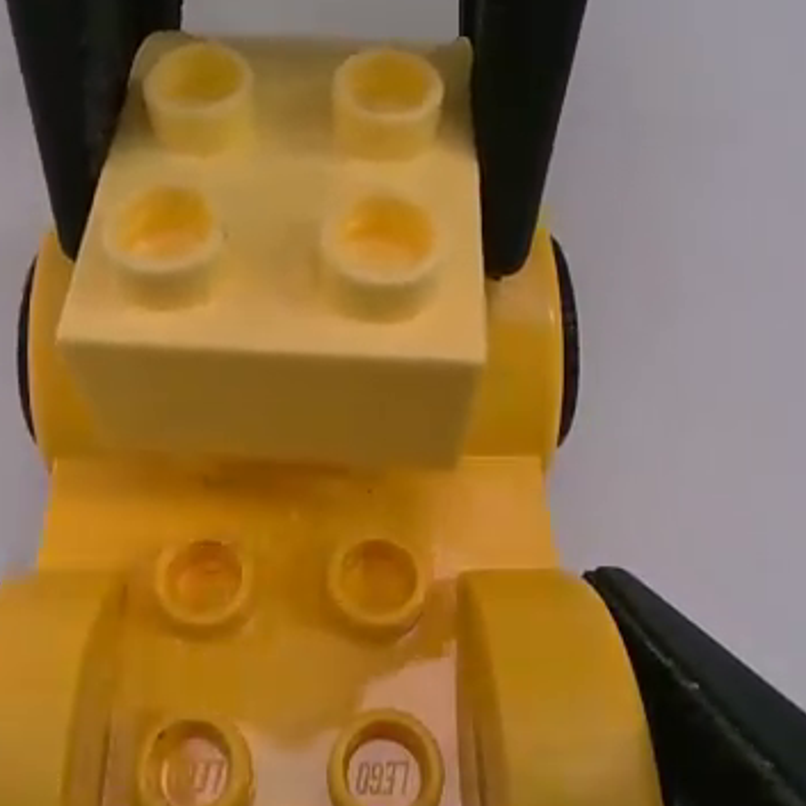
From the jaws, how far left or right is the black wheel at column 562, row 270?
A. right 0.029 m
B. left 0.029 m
A
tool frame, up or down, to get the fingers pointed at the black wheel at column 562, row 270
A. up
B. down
A
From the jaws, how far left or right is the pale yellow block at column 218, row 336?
left 0.007 m
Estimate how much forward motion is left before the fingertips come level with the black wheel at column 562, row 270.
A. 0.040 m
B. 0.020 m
B
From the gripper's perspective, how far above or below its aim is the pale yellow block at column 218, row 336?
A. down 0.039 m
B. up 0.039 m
B
